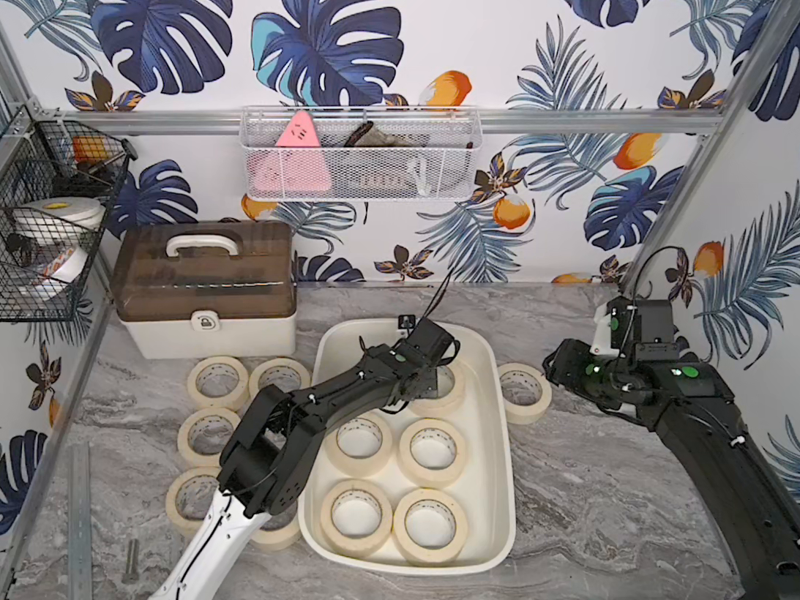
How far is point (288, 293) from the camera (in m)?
0.986
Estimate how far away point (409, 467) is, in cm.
91.8
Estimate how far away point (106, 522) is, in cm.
89.7
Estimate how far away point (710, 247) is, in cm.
100.6
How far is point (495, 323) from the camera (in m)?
1.180
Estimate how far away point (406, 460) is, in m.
0.927
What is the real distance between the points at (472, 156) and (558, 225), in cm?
29.5
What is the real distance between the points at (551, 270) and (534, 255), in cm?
7.4
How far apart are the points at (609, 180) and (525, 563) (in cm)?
73.1
